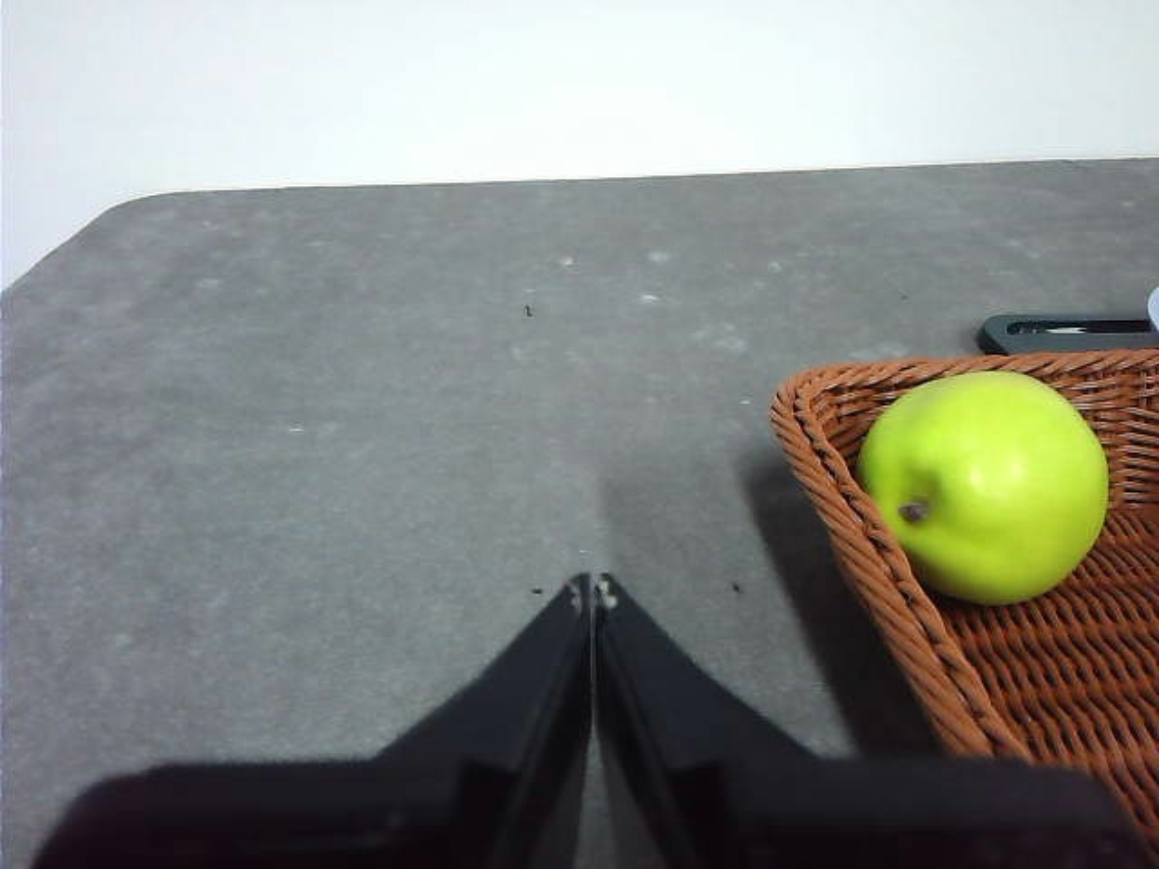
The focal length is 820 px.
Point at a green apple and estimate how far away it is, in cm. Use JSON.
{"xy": [980, 466], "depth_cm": 23.6}
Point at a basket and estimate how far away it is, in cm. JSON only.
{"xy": [1044, 679], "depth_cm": 24.7}
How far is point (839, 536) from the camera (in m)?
0.23
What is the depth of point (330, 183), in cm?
71.7
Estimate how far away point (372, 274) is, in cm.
55.6
